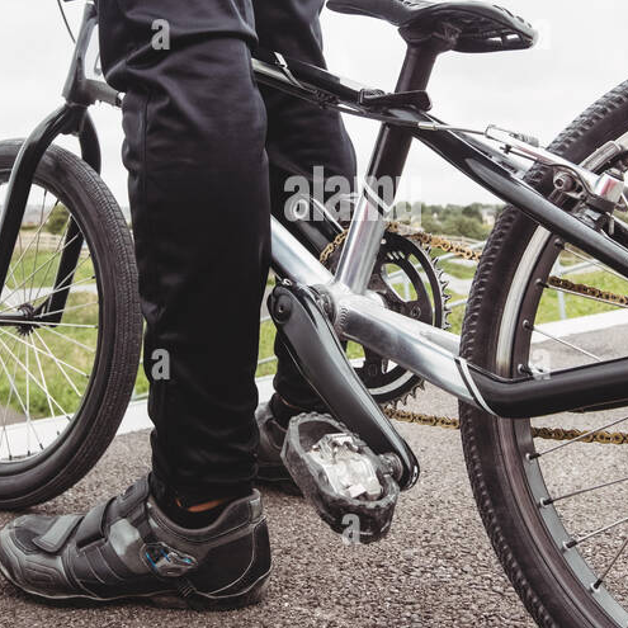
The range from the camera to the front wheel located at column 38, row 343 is 127.4 cm.
